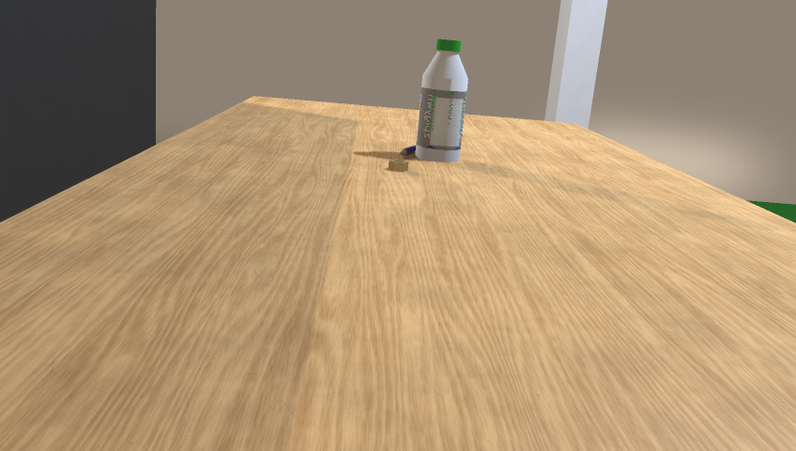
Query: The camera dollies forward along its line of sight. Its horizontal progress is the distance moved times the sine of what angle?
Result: 75 deg
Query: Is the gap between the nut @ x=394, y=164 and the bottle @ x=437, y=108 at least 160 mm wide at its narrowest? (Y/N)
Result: N
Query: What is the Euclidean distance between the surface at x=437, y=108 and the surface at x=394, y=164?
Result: 117 mm
